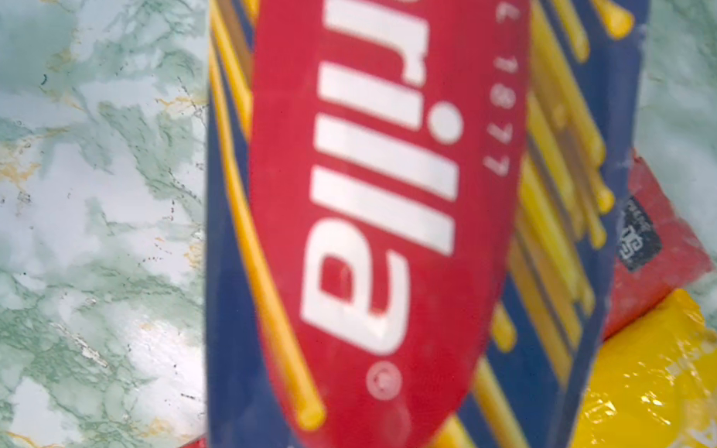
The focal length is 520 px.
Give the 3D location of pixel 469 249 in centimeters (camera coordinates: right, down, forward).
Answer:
(1.2, 0.3, 5.5)

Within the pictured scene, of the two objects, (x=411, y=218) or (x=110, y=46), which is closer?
(x=411, y=218)

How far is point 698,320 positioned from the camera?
24.0cm

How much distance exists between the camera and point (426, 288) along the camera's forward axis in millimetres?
53

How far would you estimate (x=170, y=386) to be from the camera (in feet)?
1.011

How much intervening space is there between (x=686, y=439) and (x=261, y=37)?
26.7 cm

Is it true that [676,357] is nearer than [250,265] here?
No

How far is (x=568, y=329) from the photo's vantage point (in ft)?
0.189

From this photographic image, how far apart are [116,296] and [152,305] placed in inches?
0.97

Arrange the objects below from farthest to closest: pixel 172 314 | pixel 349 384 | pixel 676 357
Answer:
pixel 172 314
pixel 676 357
pixel 349 384

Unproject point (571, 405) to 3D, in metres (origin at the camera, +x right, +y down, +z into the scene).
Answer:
(0.025, 0.020, 0.058)

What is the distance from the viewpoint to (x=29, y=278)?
1.077ft

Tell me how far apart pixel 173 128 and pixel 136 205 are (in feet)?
0.160

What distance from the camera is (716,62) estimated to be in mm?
271

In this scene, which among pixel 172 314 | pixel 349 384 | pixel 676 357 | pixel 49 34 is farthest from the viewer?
pixel 49 34

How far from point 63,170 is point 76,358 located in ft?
0.361

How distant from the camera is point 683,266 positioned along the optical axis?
0.807ft

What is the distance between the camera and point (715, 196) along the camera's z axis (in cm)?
26.7

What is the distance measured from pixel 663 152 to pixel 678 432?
131mm

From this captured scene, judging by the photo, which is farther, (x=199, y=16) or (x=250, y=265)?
(x=199, y=16)

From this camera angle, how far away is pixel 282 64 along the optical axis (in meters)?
0.059

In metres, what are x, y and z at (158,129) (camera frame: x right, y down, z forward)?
(-0.118, -0.051, 0.319)

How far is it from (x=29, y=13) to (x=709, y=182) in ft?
1.305
